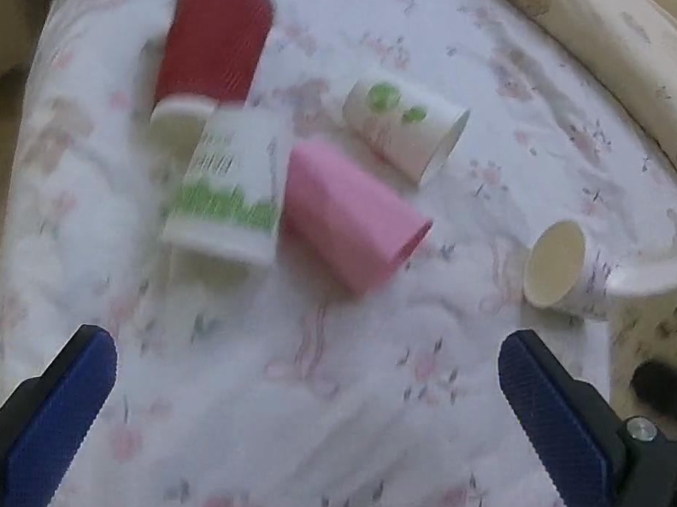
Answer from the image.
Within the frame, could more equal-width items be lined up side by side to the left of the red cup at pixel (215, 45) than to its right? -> No.
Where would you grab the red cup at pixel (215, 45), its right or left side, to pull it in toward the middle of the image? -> Right.
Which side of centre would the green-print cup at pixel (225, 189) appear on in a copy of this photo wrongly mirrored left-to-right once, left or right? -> Right.
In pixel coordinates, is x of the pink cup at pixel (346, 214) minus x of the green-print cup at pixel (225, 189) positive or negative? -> Positive.
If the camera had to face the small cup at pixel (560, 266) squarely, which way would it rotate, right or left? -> Right.
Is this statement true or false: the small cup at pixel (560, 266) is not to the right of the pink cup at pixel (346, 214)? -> False.
